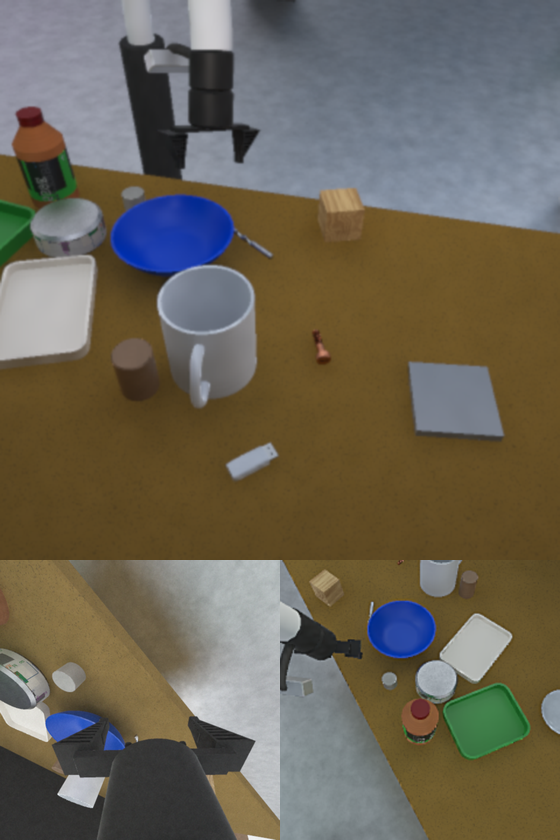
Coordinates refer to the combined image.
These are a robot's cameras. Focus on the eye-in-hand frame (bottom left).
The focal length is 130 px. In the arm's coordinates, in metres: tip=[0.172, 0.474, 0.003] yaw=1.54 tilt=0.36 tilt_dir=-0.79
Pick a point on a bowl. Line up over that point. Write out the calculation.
Bowl: at (75, 724)
Where the gripper would land: (154, 697)
Gap right in the image ~ -0.146 m
Gap up in the image ~ -0.093 m
Image right, in the arm's axes = (cos(yaw), sin(yaw)) = (cos(1.54), sin(1.54)) = (0.031, 1.000)
Image up, in the arm's axes = (-sin(yaw), cos(yaw)) = (-1.000, 0.031)
Move = gap right * image right + gap up * image up = -0.146 * (0.031, 1.000) + (-0.093) * (-1.000, 0.031) = (0.088, -0.149) m
New position = tip + move = (0.172, 0.474) + (0.088, -0.149) = (0.260, 0.325) m
Distance to move = sqrt(0.088**2 + (-0.149)**2) = 0.173 m
Already lined up (within 0.02 m)? 0.173 >= 0.02, so no
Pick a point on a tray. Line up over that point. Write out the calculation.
Tray: at (27, 719)
Where the gripper would land: (154, 697)
Gap right in the image ~ -0.280 m
Gap up in the image ~ -0.117 m
Image right, in the arm's axes = (cos(yaw), sin(yaw)) = (cos(1.54), sin(1.54)) = (0.031, 1.000)
Image up, in the arm's axes = (-sin(yaw), cos(yaw)) = (-1.000, 0.031)
Move = gap right * image right + gap up * image up = -0.280 * (0.031, 1.000) + (-0.117) * (-1.000, 0.031) = (0.108, -0.284) m
New position = tip + move = (0.172, 0.474) + (0.108, -0.284) = (0.280, 0.190) m
Distance to move = sqrt(0.108**2 + (-0.284)**2) = 0.304 m
Already lined up (within 0.02 m)? 0.304 >= 0.02, so no
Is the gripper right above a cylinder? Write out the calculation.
Cylinder: at (69, 677)
Where the gripper would land: (154, 697)
Gap right in the image ~ -0.095 m
Gap up in the image ~ 0.031 m
Image right, in the arm's axes = (cos(yaw), sin(yaw)) = (cos(1.54), sin(1.54)) = (0.031, 1.000)
Image up, in the arm's axes = (-sin(yaw), cos(yaw)) = (-1.000, 0.031)
Move = gap right * image right + gap up * image up = -0.095 * (0.031, 1.000) + 0.031 * (-1.000, 0.031) = (-0.034, -0.094) m
New position = tip + move = (0.172, 0.474) + (-0.034, -0.094) = (0.138, 0.380) m
Distance to move = sqrt((-0.034)**2 + (-0.094)**2) = 0.100 m
Lined up (within 0.02 m)? 0.100 >= 0.02, so no
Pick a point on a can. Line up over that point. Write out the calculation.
Can: at (21, 681)
Where the gripper would land: (154, 697)
Gap right in the image ~ -0.161 m
Gap up in the image ~ 0.021 m
Image right, in the arm's axes = (cos(yaw), sin(yaw)) = (cos(1.54), sin(1.54)) = (0.031, 1.000)
Image up, in the arm's axes = (-sin(yaw), cos(yaw)) = (-1.000, 0.031)
Move = gap right * image right + gap up * image up = -0.161 * (0.031, 1.000) + 0.021 * (-1.000, 0.031) = (-0.026, -0.160) m
New position = tip + move = (0.172, 0.474) + (-0.026, -0.160) = (0.146, 0.314) m
Distance to move = sqrt((-0.026)**2 + (-0.160)**2) = 0.162 m
Already lined up (within 0.02 m)? 0.162 >= 0.02, so no
